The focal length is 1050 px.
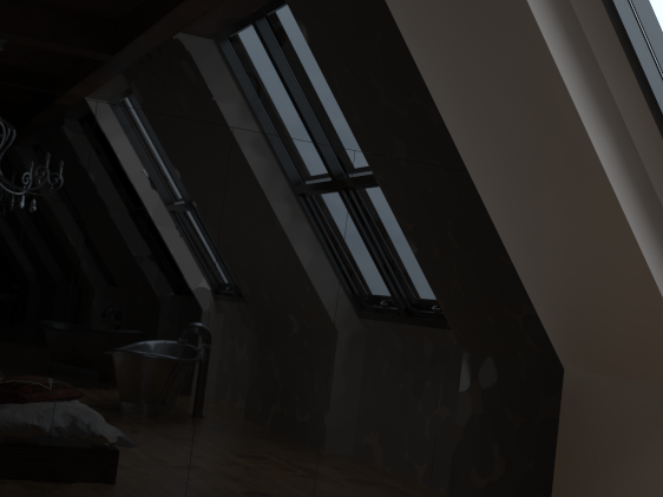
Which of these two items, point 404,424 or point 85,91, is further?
point 404,424

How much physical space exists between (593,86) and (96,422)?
2713 millimetres

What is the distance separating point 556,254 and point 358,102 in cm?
128

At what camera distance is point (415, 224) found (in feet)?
18.0

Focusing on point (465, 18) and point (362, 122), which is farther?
point (362, 122)

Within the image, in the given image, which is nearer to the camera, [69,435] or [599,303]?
[69,435]

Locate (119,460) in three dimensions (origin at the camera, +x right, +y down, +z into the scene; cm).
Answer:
(-97, 98, 486)

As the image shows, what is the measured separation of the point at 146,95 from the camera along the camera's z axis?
4916 mm

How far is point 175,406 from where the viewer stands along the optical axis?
16.3ft

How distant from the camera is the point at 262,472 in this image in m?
5.14

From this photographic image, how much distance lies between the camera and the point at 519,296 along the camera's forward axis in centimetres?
576

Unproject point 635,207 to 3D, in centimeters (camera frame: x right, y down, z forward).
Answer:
(138, -19, 472)

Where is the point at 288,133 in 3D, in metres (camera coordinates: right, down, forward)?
(-0.21, -0.57, 5.21)

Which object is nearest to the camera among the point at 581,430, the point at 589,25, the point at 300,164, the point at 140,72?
the point at 589,25

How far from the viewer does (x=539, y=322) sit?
5.82 metres

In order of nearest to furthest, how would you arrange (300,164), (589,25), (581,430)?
(589,25), (300,164), (581,430)

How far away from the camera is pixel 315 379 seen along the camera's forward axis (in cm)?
526

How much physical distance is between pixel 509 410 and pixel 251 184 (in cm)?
191

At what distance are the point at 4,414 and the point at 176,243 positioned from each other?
3.55 ft

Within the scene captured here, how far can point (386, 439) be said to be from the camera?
214 inches

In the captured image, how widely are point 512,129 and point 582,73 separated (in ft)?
1.85

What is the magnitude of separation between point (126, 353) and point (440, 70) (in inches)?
83.0

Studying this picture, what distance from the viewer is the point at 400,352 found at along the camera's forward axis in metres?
5.46
